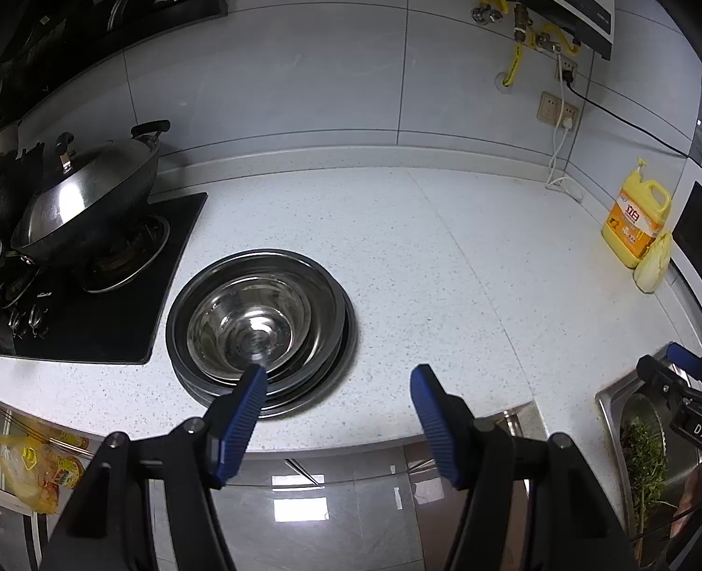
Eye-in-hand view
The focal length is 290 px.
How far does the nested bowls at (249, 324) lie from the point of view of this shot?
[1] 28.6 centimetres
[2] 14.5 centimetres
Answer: [1]
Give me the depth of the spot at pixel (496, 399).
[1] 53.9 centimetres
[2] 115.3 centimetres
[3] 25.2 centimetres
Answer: [3]
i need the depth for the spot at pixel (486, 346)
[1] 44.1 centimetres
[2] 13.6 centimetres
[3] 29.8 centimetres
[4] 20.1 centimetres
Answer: [3]
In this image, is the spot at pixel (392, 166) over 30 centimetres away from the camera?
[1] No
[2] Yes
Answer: [2]
